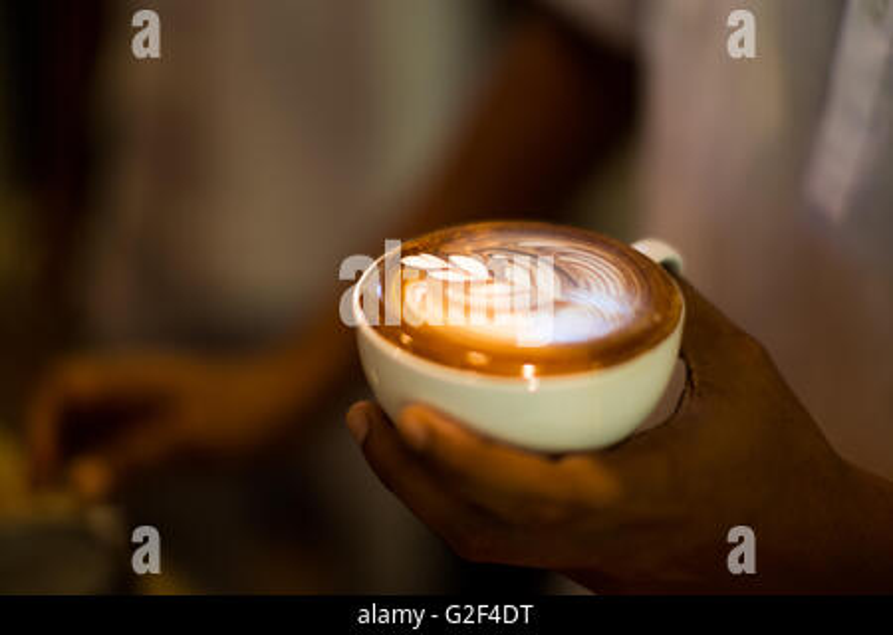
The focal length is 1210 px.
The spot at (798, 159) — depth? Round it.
The distance from the camera to the spot at (798, 159) is 52 centimeters.
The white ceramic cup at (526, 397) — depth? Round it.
The distance from the camera to the white ceramic cup at (526, 397) is 36 centimeters.
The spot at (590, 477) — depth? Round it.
The distance from the camera to the spot at (590, 477) is 37 centimeters.
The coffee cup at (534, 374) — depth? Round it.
The distance from the camera to the coffee cup at (534, 374) is 37 centimeters.
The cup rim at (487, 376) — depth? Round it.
The distance from the camera to the cup rim at (487, 376) is 37 centimeters.
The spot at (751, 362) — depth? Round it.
The distance from the camera to the spot at (751, 362) is 41 centimeters.
